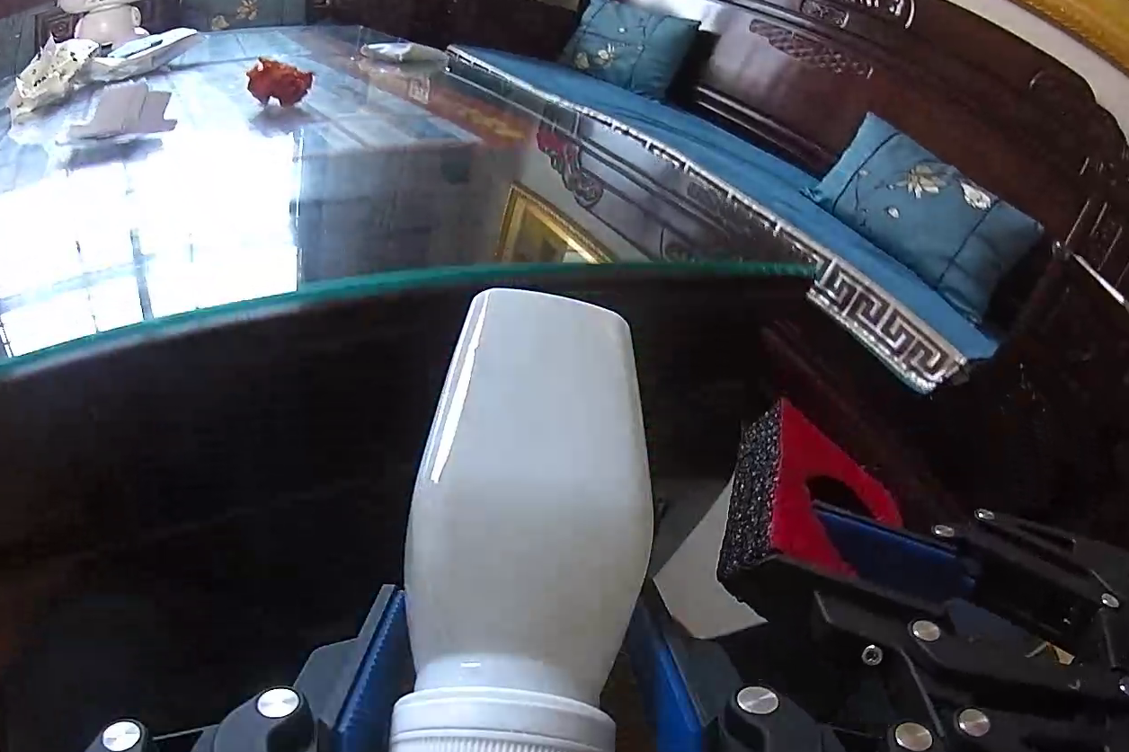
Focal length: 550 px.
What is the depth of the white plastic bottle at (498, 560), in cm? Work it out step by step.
Actual size ~ 4.5 cm
Edge pixels: (405, 546), (642, 583)
Size in pixels = sqrt((642 - 405)**2 + (583 - 546)**2) = 240 px
Depth = focal length * actual size / size in pixels = 550 * 4.5 / 240 = 10.3 cm
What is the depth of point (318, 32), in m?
0.876
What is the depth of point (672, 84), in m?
1.408
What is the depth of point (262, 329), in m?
0.194
